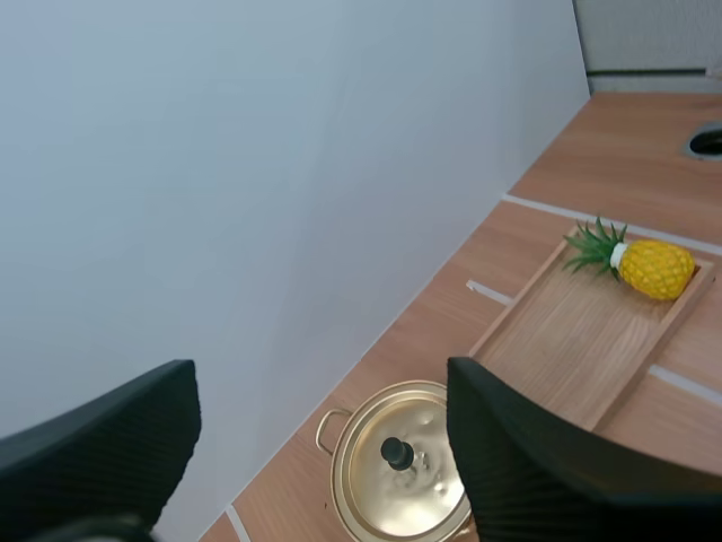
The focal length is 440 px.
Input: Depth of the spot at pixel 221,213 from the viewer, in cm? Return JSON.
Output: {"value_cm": 44.9}
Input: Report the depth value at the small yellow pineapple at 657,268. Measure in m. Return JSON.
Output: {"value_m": 0.445}
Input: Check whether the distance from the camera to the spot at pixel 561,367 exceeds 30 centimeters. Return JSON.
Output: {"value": true}
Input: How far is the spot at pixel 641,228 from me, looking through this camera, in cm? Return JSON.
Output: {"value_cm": 55.3}
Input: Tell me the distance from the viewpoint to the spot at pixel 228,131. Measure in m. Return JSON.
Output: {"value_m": 0.422}
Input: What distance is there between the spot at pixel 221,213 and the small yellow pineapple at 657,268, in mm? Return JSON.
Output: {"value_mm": 449}
